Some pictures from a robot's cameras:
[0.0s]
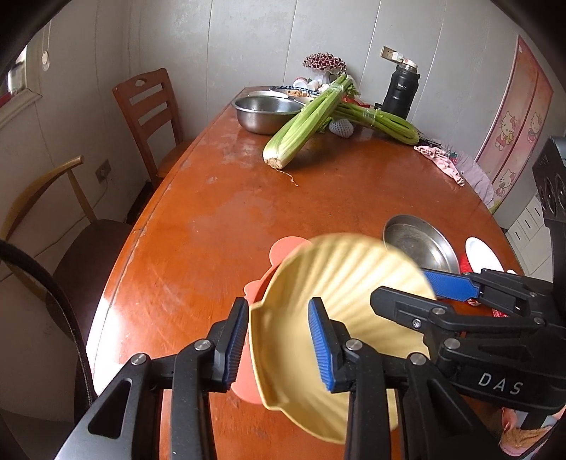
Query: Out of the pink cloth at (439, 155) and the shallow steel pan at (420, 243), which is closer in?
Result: shallow steel pan
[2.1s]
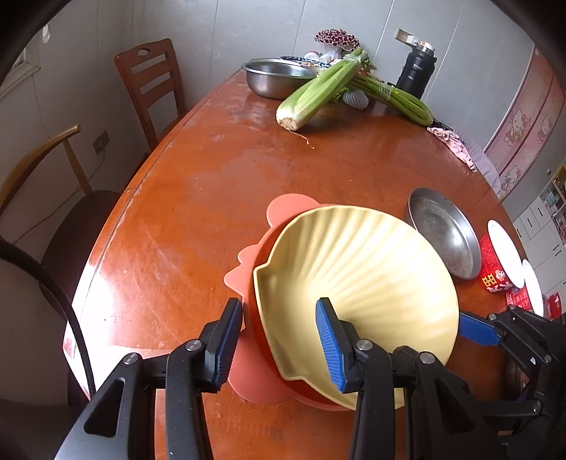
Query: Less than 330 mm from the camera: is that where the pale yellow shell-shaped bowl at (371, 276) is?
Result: Yep.
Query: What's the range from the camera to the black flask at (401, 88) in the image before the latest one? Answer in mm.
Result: 497
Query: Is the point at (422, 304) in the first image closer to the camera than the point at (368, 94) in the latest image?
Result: Yep.
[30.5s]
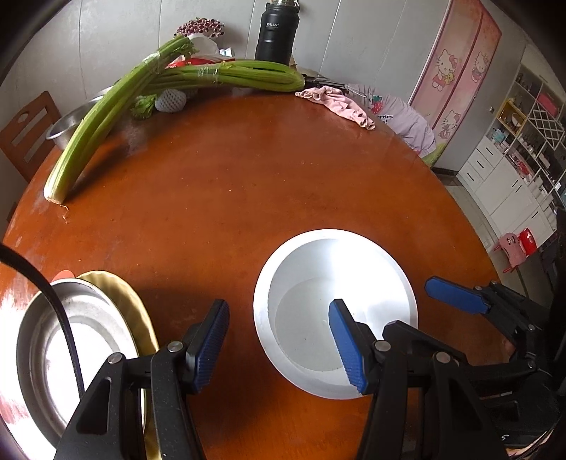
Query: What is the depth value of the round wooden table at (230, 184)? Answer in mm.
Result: 230
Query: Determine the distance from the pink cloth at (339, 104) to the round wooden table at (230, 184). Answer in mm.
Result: 356
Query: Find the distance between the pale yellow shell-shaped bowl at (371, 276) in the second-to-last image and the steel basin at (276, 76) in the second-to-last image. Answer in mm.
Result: 378
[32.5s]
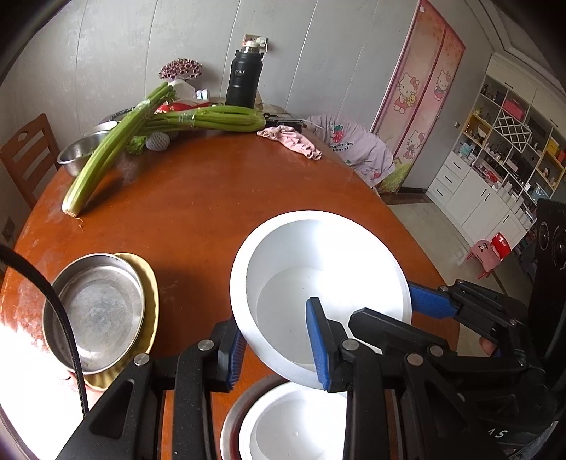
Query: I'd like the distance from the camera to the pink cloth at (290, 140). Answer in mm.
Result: 550
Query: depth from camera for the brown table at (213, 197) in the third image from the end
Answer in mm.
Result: 202
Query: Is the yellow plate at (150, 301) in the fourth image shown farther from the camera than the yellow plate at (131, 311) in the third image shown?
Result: Yep.
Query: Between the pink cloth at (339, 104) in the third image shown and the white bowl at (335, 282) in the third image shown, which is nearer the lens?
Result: white bowl
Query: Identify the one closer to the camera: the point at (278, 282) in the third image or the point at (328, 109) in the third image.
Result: point at (278, 282) in the third image
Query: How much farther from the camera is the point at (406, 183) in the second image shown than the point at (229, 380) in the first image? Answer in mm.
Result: 210
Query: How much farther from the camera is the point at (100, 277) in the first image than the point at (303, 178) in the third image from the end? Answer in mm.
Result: 226
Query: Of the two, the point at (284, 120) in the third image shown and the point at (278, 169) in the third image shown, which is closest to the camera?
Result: point at (278, 169) in the third image shown
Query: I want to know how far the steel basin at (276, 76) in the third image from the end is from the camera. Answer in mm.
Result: 309
